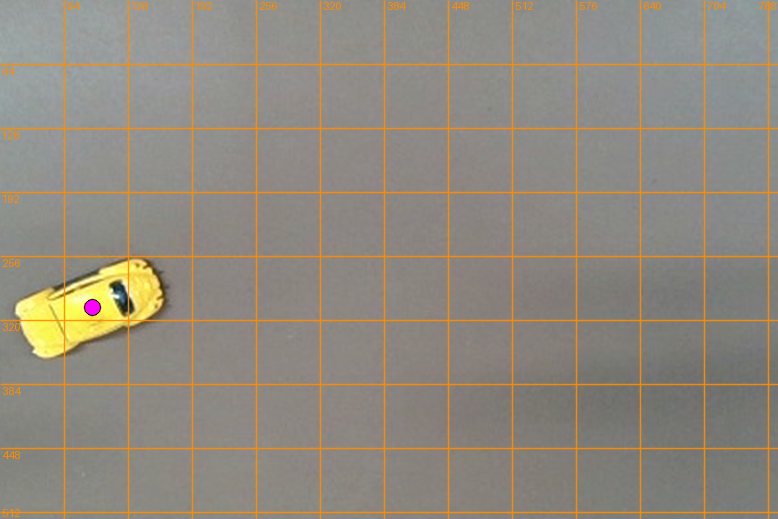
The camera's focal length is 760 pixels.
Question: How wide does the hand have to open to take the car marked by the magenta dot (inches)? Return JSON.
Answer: {"result_in": 1.7}

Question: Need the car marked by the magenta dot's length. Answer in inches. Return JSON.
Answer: {"result_in": 4.1}

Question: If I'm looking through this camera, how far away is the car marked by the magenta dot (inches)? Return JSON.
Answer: {"result_in": 20.6}

